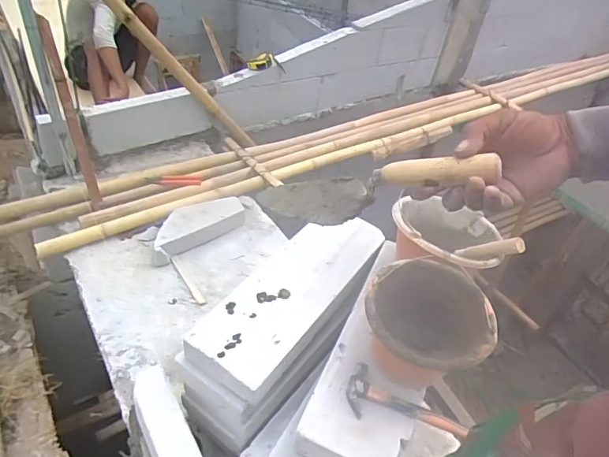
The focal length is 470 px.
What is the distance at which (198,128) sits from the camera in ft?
7.21

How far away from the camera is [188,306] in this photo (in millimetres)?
1529

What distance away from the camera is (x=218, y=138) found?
7.441ft

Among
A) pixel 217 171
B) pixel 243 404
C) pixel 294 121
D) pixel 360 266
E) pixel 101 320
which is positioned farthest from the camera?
pixel 294 121

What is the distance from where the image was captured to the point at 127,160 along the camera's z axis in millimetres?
2012

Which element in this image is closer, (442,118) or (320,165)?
(320,165)

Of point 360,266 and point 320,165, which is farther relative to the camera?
point 320,165

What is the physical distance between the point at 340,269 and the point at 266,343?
30.5 cm

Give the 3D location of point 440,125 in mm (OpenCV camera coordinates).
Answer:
(743, -562, 2566)

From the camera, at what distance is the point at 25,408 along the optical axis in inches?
64.76

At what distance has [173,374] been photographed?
1.32 metres

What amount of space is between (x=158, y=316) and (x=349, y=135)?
1308 mm

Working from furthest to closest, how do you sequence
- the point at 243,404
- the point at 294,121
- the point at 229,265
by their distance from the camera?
the point at 294,121
the point at 229,265
the point at 243,404

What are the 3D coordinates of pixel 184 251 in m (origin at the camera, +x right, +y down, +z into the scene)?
(-0.430, 0.083, 1.679)

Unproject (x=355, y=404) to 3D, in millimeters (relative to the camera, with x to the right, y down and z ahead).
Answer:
(99, 342, 911)

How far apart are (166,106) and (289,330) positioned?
52.17 inches

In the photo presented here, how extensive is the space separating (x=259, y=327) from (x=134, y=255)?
2.661 feet

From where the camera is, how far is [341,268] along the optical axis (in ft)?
3.99

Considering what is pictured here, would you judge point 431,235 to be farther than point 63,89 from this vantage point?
No

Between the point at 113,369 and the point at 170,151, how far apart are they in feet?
3.55

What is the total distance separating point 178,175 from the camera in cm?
193.2

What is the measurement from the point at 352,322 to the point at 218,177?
107.2 centimetres

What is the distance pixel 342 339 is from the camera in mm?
1034
